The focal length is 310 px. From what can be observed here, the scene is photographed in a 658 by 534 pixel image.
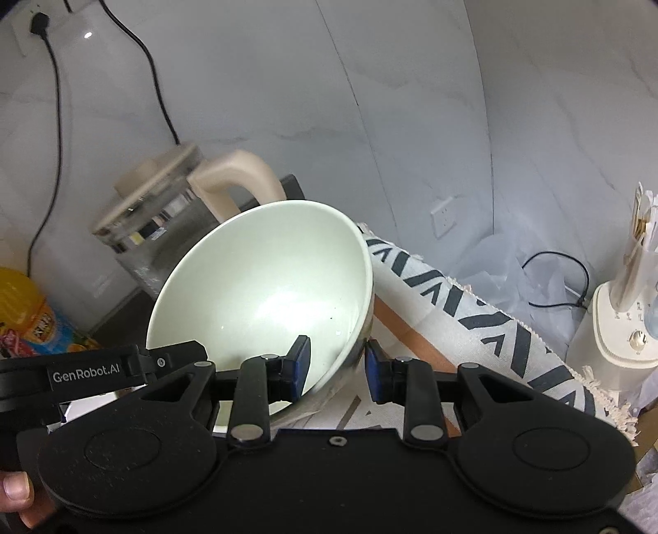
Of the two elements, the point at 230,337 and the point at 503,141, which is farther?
the point at 503,141

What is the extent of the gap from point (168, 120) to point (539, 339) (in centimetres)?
51.3

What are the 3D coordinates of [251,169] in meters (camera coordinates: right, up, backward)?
(-0.077, 0.090, -0.255)

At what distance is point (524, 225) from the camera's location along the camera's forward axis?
2.729 ft

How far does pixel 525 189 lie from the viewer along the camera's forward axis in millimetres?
741

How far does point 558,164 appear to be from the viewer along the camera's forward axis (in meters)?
0.590

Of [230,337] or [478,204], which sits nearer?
[230,337]

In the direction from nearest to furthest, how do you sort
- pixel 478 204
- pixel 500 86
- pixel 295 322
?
pixel 295 322, pixel 500 86, pixel 478 204

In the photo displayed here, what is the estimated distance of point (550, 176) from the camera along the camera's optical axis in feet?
2.083

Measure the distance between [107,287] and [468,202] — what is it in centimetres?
89.7

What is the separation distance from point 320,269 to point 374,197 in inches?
18.11

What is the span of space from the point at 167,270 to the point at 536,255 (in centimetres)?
94.9

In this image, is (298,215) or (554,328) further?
(554,328)

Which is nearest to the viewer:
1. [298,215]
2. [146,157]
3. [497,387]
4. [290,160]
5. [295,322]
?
[497,387]

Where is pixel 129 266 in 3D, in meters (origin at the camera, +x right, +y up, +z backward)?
(-0.217, 0.004, -0.265)

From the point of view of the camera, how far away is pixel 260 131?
1.435ft

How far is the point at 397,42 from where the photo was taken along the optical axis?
0.468 m

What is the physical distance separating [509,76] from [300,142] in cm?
54.5

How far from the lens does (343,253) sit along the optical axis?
0.597 ft

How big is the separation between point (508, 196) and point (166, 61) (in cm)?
92.8

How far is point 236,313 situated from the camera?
212 mm

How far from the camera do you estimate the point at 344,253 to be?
0.181 meters

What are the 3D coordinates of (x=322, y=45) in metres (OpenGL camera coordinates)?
(-0.026, 0.376, -0.409)
